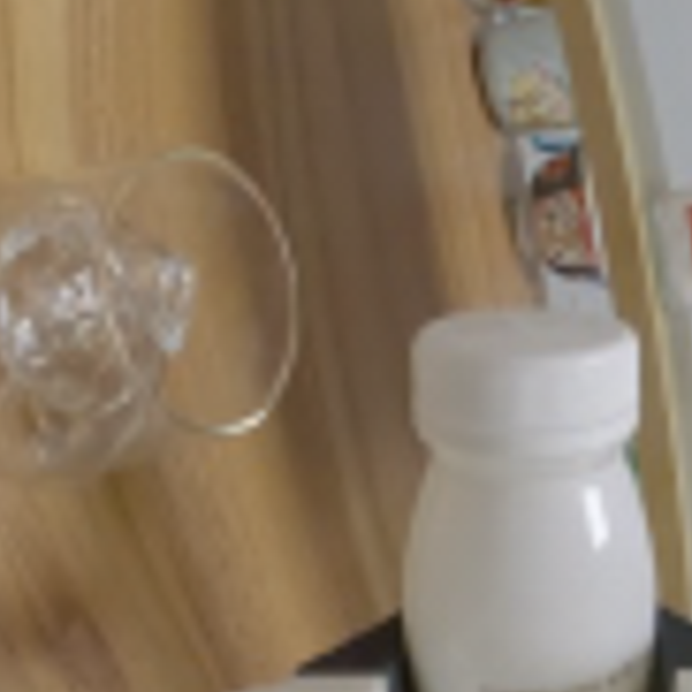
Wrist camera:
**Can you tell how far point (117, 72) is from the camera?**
0.216 m

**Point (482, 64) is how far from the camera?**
0.553 m

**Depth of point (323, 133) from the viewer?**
0.333 m

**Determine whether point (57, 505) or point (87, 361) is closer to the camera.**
point (87, 361)

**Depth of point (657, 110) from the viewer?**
1.707 m

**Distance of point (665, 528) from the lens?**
0.172 m

